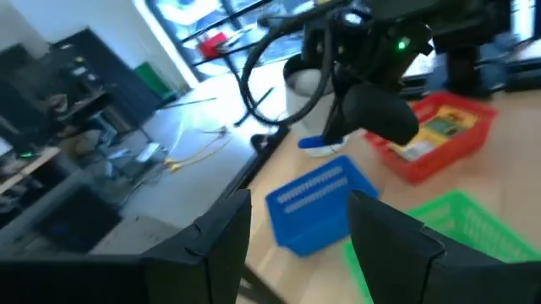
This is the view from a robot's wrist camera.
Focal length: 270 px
Give an estimate of the distance between the spot at (279, 268) and the spot at (507, 50). Measure in millimetres. -> 564
whats closer to the camera the spot at (266, 162) or the spot at (415, 230) -> spot at (415, 230)
In terms of distance from the camera, does the spot at (21, 149) exceed the spot at (279, 268)? (Y/N) -> Y
How far are the spot at (68, 32) and the spot at (266, 162) from each other in millimetres? -> 4406
I need to know: is the spot at (68, 32) nearer the camera than the spot at (61, 79) is? (Y/N) -> N
Looking at this photo, what's the depth of the spot at (507, 50) in millimetres? -> 499
